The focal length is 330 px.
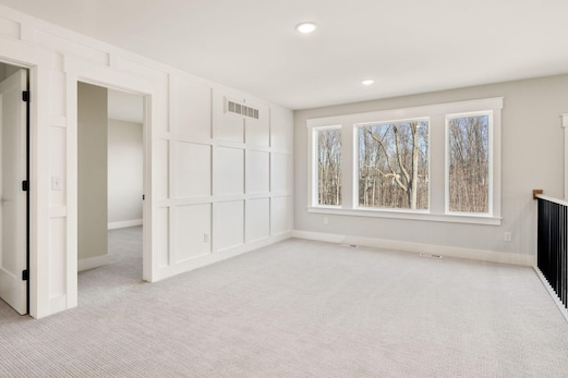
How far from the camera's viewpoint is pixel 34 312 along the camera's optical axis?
2.68m

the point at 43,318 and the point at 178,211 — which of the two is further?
the point at 178,211

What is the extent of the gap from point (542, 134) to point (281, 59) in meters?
3.60

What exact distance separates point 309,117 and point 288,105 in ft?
1.76

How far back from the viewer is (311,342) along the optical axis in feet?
7.95

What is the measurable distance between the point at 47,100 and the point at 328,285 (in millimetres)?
3256

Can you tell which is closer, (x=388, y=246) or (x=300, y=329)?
(x=300, y=329)

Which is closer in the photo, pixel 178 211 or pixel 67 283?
pixel 67 283

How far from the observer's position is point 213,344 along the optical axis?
2340 millimetres

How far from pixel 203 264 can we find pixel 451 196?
12.6 ft

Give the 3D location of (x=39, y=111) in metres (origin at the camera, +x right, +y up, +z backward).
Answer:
(-2.07, 0.66, -2.65)

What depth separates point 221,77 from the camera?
438 centimetres

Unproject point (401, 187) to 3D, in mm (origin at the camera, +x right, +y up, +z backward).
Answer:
(1944, 22, -5705)

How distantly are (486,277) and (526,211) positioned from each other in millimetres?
1307

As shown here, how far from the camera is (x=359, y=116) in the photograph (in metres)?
5.87

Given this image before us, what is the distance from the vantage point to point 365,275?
412 cm

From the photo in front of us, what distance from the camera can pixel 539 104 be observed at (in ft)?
15.2

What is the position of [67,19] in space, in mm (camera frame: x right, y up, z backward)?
(-1849, 1448, -2664)

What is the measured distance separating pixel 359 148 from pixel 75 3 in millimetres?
4698

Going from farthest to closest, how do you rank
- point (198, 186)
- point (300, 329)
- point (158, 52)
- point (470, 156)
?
point (470, 156) > point (198, 186) > point (158, 52) > point (300, 329)

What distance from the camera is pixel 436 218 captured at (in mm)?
5309

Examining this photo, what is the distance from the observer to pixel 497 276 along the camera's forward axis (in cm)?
418

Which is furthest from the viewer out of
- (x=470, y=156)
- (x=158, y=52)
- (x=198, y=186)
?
(x=470, y=156)
